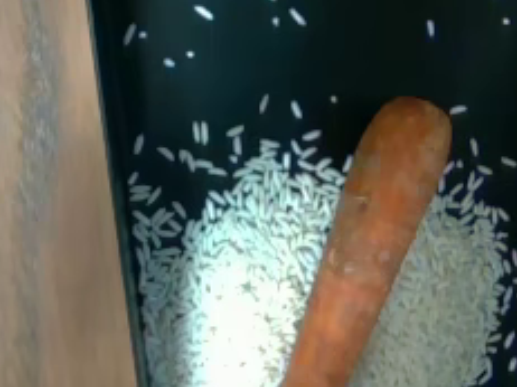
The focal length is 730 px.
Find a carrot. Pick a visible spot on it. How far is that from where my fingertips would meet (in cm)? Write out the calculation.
Where the fingertips would meet: pixel (199, 364), depth: about 9.5 cm
Carrot: pixel (403, 150), depth: about 22.3 cm
Forward = object depth - fingertip depth = 22.3 - 9.5 = 12.8 cm
Right of the fingertips: about 6.1 cm
Down from the fingertips: about -2.0 cm
Straight-line distance = sqrt(forward^2 + right^2 + down^2) = sqrt(12.8^2 + 6.1^2 + (-2.0)^2) = 14.3 cm
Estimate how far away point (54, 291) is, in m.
0.23
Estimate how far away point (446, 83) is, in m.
0.25
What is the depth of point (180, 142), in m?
0.23
